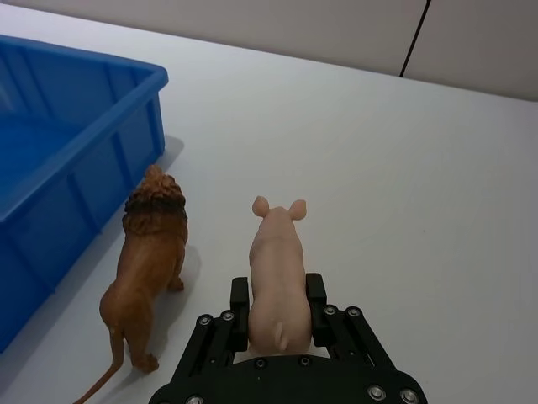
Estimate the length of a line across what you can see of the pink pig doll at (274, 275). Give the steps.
True span: about 2.6 cm
Edge pixels: (250, 275), (304, 275)
Apparent span = 304 - 250 = 54 px
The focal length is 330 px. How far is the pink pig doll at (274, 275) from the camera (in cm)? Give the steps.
Distance from the camera = focal length * true span / apparent span = 330 * 2.6 / 54 = 15.9 cm
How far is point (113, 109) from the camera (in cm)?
21.3
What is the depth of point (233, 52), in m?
0.473
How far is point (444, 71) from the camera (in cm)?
45.4
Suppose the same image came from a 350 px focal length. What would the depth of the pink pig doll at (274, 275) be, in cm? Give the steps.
Distance from the camera = focal length * true span / apparent span = 350 * 2.6 / 54 = 16.9 cm
